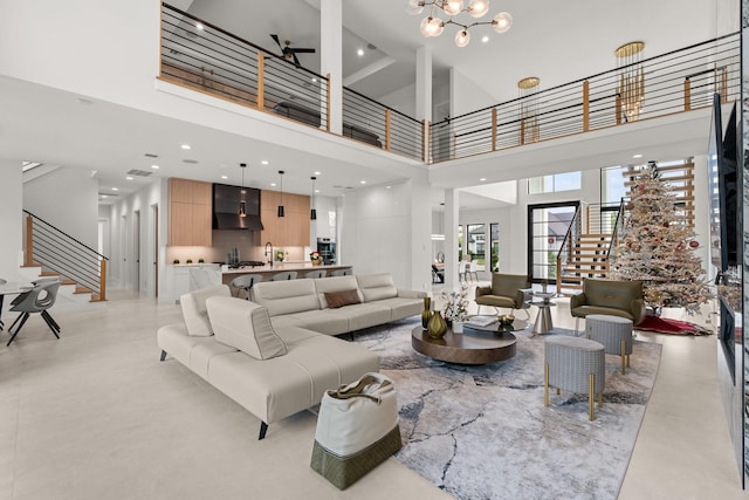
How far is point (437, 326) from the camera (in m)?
3.788
